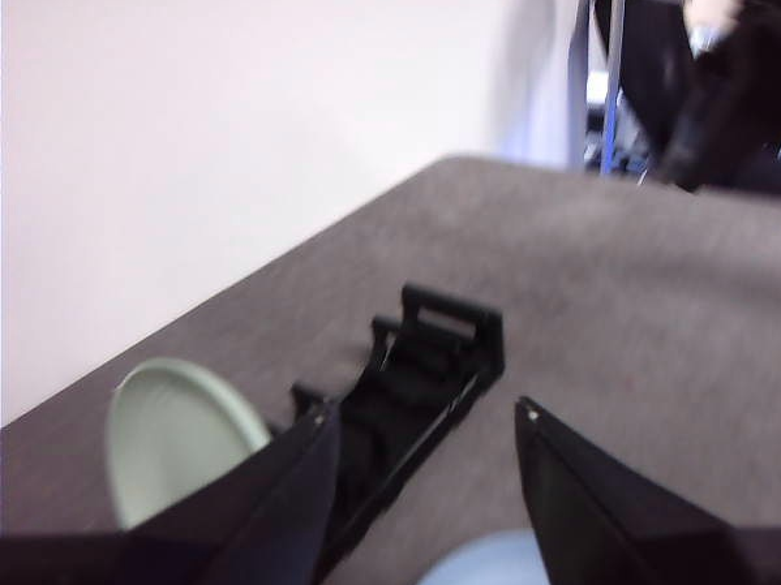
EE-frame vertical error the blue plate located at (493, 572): Down by 264 millimetres.
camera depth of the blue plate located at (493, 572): 430 millimetres.
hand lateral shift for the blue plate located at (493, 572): Right by 48 millimetres.
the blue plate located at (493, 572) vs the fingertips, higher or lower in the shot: Lower.
